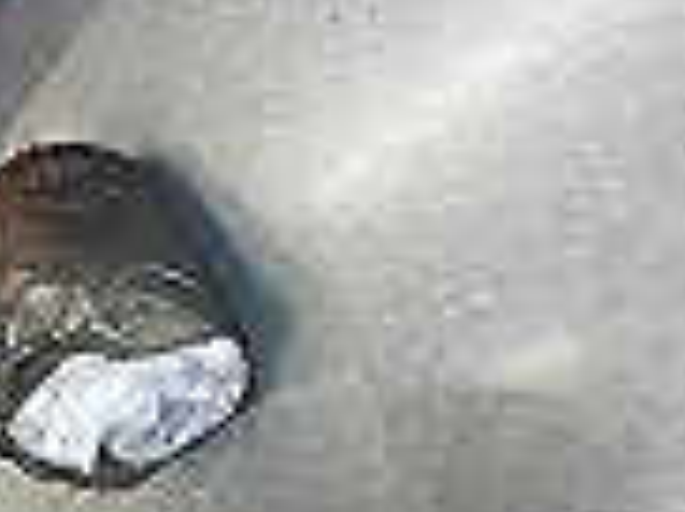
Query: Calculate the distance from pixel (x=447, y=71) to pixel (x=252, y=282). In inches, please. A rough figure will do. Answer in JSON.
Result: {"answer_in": 11}
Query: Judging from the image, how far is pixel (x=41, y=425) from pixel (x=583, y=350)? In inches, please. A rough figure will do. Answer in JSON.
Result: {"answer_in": 18}
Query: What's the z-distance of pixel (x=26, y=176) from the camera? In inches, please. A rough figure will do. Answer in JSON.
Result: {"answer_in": 26}
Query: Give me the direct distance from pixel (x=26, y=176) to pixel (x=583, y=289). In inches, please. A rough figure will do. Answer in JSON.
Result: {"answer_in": 20}
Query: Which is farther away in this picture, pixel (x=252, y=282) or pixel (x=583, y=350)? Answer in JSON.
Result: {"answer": "pixel (x=252, y=282)"}
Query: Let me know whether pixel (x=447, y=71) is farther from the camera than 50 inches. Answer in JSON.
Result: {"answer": false}
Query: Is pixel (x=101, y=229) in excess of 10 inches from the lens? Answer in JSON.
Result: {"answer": true}
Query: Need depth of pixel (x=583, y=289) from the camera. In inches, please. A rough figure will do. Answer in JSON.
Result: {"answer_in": 20}
